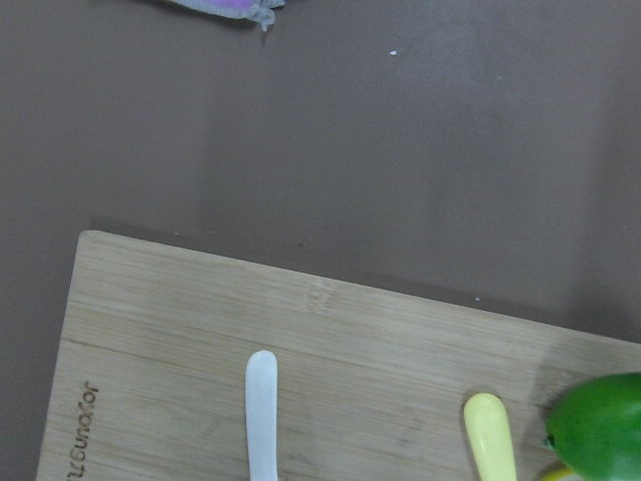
Prompt: Less than 20 cm between the lens and the spot at (x=125, y=247)? Return a boolean.
Response: false

Prompt: Give an estimate of the distance between the spot at (x=63, y=286) and the spot at (x=51, y=441). Answer in cm. Round it.
Response: That's roughly 9 cm.

Prompt: Not the pixel distance, the real one: how far is the spot at (x=387, y=449) from the spot at (x=218, y=268)? Answer in cm. Round it.
Response: About 14 cm.

